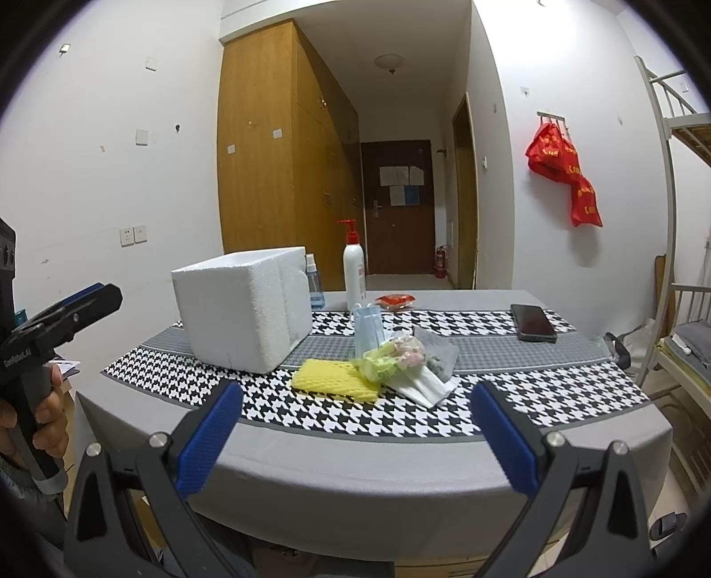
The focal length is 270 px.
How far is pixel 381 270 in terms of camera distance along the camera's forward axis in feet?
13.858

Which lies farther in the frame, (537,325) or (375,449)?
(537,325)

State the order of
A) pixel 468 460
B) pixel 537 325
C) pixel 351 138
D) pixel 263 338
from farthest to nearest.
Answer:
pixel 351 138
pixel 537 325
pixel 263 338
pixel 468 460

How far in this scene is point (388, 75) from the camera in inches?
89.33

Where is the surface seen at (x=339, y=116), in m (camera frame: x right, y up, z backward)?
(-0.180, 2.021, -2.463)

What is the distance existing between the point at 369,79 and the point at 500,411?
3478mm

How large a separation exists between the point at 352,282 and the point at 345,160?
8.886 ft

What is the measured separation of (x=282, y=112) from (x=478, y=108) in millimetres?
1410

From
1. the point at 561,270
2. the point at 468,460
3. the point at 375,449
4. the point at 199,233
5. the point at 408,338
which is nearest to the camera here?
the point at 468,460

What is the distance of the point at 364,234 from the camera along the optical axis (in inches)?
158.51

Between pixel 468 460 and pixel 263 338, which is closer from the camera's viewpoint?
pixel 468 460

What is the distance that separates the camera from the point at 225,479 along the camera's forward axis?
21.5 centimetres

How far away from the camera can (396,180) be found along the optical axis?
3.732 meters

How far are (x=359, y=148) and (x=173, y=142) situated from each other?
3069 millimetres

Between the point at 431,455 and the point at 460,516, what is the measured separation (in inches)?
2.82

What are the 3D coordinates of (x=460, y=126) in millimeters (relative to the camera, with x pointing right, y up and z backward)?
(1099, 1857, -2292)

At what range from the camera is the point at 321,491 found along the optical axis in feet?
0.641

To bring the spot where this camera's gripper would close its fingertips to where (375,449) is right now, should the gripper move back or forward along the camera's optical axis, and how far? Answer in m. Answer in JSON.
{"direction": "forward", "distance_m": 0.108}

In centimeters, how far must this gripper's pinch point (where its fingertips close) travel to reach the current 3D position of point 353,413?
18.7

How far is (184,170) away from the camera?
1262mm

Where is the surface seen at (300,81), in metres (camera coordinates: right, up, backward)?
(-0.394, 1.557, -1.416)

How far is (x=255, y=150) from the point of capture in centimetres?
148.6

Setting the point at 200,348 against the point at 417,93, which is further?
the point at 417,93

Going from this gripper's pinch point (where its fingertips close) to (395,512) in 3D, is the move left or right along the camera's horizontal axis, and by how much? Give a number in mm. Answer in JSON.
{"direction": "right", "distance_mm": 34}

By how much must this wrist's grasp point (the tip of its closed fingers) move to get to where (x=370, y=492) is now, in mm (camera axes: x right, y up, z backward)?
(11, -124, -60)

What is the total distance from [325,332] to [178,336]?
13.49 inches

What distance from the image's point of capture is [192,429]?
7.0 centimetres
